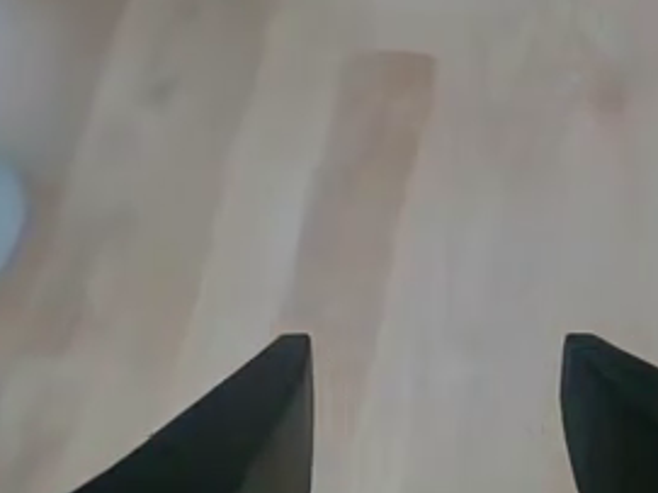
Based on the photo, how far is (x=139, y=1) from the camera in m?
0.451

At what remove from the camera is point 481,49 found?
383mm

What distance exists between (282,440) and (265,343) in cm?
29.1

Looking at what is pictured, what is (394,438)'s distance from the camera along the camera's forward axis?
344mm

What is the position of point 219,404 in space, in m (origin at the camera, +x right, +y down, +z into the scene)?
(-0.011, 0.017, 0.084)

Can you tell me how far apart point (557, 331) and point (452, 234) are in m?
0.064

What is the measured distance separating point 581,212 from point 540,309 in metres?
0.048

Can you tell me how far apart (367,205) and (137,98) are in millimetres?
149

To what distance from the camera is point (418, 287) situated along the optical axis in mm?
359

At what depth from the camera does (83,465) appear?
381mm

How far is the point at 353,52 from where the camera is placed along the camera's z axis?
1.323ft

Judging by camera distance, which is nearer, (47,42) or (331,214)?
(331,214)

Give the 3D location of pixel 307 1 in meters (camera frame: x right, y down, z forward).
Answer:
(-0.011, -0.132, 0.420)

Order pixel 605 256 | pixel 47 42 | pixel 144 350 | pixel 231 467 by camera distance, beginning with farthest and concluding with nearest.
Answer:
pixel 47 42 > pixel 144 350 > pixel 605 256 > pixel 231 467

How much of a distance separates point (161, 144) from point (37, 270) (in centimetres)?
9.3

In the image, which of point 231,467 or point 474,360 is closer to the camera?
point 231,467

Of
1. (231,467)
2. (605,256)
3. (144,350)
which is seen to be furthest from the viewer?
(144,350)

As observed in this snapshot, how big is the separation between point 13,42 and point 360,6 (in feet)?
0.701

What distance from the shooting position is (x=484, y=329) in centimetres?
34.6

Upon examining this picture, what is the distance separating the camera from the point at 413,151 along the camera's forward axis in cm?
37.8

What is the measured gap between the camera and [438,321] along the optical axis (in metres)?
0.352

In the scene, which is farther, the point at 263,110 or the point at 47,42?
the point at 47,42

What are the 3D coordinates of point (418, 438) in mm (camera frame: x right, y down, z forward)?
(39, 82, 341)
